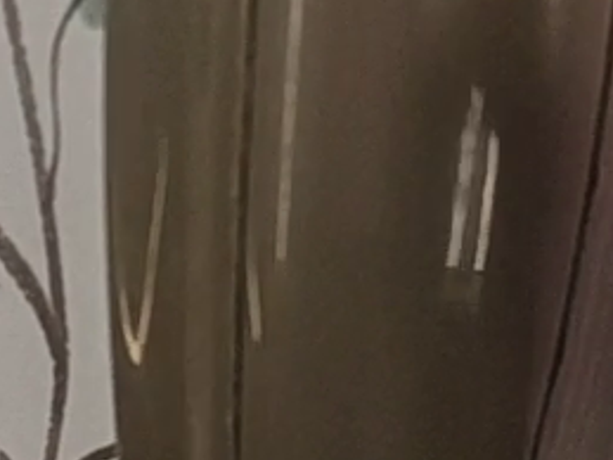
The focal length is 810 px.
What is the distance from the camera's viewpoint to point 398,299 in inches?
2.39

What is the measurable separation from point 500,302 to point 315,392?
0.053ft

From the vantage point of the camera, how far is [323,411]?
0.07 metres

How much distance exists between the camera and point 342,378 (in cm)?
6.3

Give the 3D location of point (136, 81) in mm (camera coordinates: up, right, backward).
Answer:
(11, -13, -61)

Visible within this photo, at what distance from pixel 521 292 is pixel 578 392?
0.043ft

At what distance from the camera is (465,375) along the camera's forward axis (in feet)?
0.21

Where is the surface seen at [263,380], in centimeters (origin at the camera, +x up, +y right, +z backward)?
(-1.2, -0.3, -6.5)

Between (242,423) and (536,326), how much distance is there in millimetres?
25

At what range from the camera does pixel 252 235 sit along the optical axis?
0.06 metres

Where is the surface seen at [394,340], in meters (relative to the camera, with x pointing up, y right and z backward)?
(-0.009, 0.007, -0.062)

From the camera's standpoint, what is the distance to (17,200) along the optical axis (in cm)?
8.1

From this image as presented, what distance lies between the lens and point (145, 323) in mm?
68

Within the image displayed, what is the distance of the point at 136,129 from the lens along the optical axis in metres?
0.06

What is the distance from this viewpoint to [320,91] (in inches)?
2.20

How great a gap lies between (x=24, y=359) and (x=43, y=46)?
3.5 centimetres
